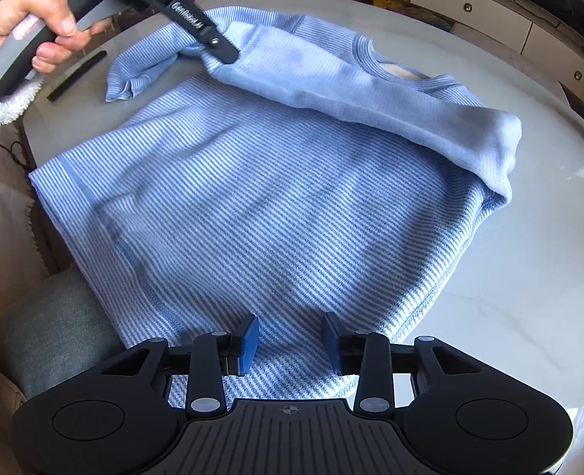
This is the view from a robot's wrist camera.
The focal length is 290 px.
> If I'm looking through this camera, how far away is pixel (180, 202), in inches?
About 7.7 inches.
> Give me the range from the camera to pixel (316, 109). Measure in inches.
The camera is 8.7 inches from pixel (316, 109).
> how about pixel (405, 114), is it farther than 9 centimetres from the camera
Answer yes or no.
yes
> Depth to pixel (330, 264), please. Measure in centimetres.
About 16.7 centimetres from the camera.
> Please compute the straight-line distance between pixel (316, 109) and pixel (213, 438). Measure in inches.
Looks like 9.0 inches.
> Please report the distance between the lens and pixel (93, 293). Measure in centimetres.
The depth is 17.8 centimetres.
